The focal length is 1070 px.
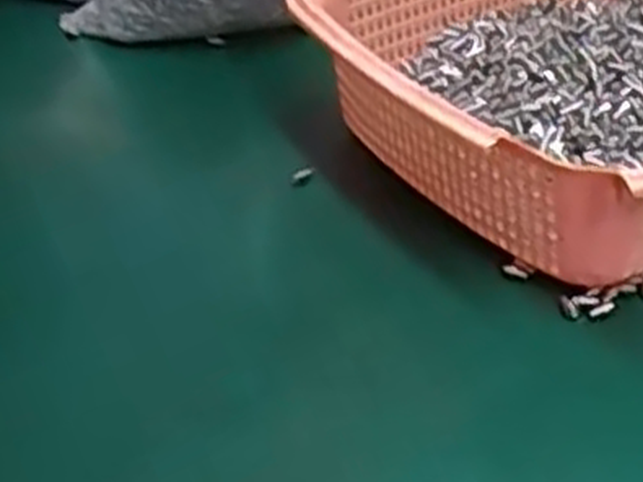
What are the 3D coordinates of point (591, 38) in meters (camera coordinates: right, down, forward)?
(0.132, -0.099, 0.514)

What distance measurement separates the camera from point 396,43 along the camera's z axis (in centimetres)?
53.1

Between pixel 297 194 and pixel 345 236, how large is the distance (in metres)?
0.037

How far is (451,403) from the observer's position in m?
0.590

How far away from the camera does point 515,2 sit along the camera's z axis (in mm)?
567

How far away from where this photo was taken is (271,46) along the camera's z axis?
0.577 metres

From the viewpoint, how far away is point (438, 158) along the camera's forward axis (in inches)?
16.85

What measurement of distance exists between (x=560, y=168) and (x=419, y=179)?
92 mm

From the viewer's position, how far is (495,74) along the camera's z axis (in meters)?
0.501

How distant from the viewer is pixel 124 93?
629mm

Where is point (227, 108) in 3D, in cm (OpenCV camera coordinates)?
(-5.2, -7.4, 59.4)

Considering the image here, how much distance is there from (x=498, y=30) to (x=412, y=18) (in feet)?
0.148

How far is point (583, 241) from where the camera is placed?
39.6 cm

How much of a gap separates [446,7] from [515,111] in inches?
3.72

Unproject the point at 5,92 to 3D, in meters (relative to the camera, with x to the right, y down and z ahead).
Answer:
(-0.186, -0.089, 0.635)

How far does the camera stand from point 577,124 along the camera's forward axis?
466 mm
